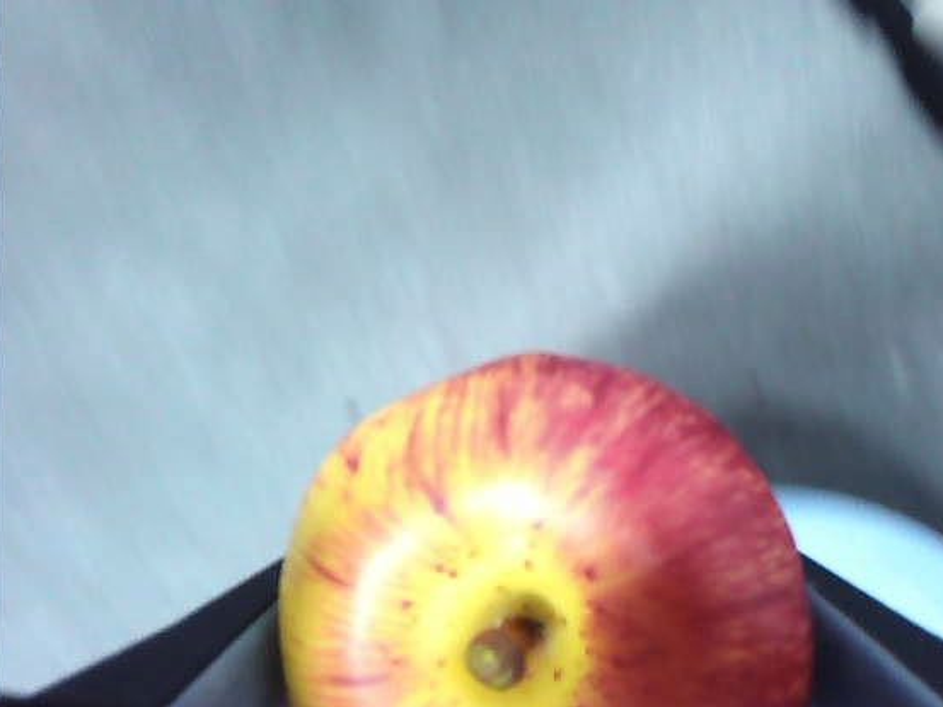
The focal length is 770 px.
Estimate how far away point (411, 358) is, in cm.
21.8
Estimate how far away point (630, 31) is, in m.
0.223
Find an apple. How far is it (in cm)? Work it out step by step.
Pixel: (544, 561)
Endpoints: (282, 586), (804, 586)
Apparent size = 804 - 282 = 522 px
True size ≈ 6.2 cm
Distance = focal length × true size / apparent size = 770 × 6.2 / 522 = 9.1 cm
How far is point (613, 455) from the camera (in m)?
0.085
